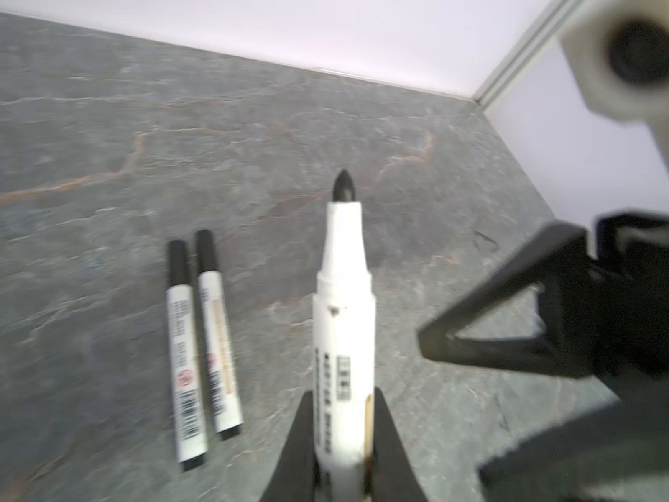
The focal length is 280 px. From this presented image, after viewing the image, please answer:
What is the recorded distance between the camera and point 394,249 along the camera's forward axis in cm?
31.1

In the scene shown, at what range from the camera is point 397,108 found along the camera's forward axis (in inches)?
17.70

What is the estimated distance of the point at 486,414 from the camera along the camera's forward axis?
26.2 centimetres

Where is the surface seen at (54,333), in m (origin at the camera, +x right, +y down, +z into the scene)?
(-0.167, 0.046, 0.170)

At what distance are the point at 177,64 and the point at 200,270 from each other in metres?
0.236

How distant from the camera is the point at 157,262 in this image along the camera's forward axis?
0.690 feet

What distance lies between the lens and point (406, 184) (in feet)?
1.218

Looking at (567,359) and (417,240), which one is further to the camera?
(417,240)

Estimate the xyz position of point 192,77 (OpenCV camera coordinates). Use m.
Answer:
(-0.155, -0.177, 0.306)

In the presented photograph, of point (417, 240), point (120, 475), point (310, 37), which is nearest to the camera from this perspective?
point (120, 475)

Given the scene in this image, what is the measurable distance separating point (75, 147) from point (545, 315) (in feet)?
1.099

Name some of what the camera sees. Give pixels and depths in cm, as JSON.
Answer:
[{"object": "uncapped black-tipped pen", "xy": [344, 331], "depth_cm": 5.7}, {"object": "barcode", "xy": [189, 408], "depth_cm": 17.0}]

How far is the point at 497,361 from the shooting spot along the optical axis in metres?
0.129

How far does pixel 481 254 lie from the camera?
0.368 m

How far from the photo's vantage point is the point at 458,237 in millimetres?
364

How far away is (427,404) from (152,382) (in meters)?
0.210

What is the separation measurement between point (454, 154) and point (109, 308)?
475 mm
